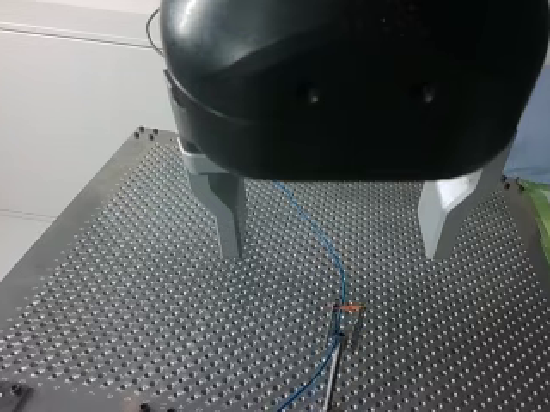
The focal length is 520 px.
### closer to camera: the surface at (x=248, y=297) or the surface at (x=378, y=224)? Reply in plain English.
Between the surface at (x=248, y=297) and the surface at (x=378, y=224), the one that comes first in depth is the surface at (x=248, y=297).

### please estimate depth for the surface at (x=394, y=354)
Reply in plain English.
Looking through the camera, the surface at (x=394, y=354) is about 0.656 m away.

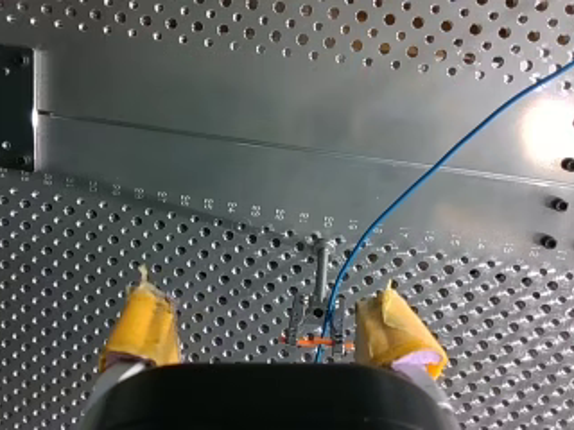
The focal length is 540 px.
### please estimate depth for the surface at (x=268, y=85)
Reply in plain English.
Looking through the camera, the surface at (x=268, y=85) is about 0.415 m away.

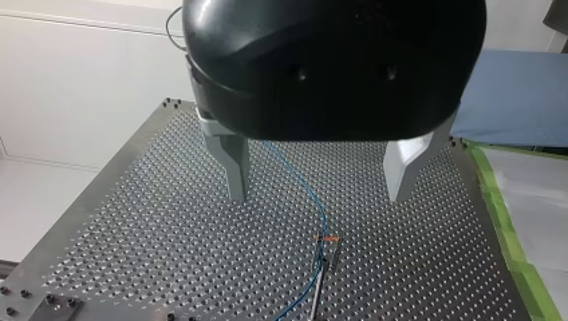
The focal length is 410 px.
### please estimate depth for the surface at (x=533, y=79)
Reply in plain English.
Looking through the camera, the surface at (x=533, y=79) is about 1.267 m away.

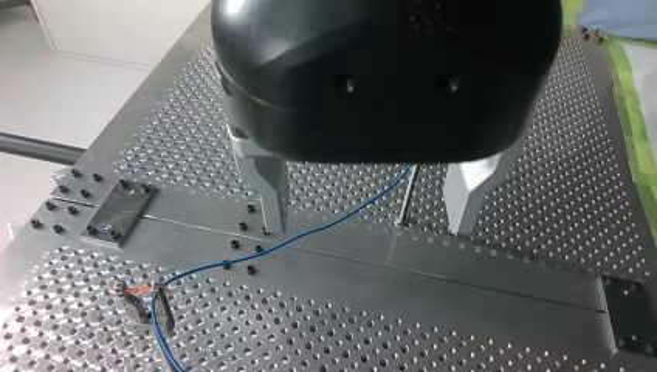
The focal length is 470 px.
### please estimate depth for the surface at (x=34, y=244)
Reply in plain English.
Looking through the camera, the surface at (x=34, y=244) is about 0.557 m away.

